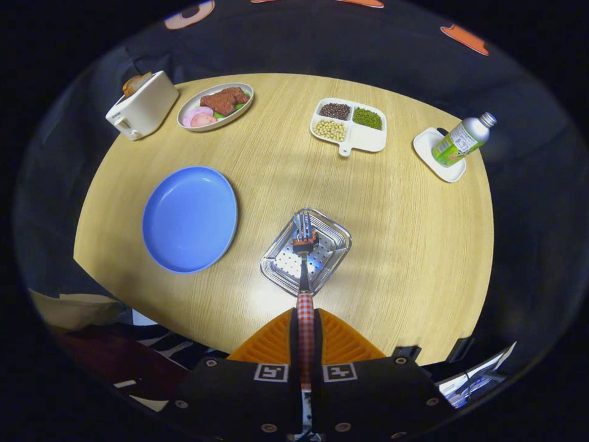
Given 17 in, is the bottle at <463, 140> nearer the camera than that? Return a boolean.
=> true
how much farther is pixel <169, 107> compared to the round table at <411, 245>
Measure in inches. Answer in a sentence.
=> From the viewpoint, pixel <169, 107> is farther than the round table at <411, 245> by approximately 4 in.
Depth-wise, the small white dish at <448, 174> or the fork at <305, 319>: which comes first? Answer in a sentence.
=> Measured from the camera, the closer of the small white dish at <448, 174> and the fork at <305, 319> is the fork.
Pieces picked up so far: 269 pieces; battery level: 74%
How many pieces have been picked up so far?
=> 269 pieces
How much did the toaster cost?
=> I can't tell the toaster's price from the photo.
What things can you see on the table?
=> There is a blue plate, a white toaster, an oval dish of food, a divided white dish, a bottle on a small white tray, and a metal tray with a fork over it.
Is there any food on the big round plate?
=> No, it's empty.
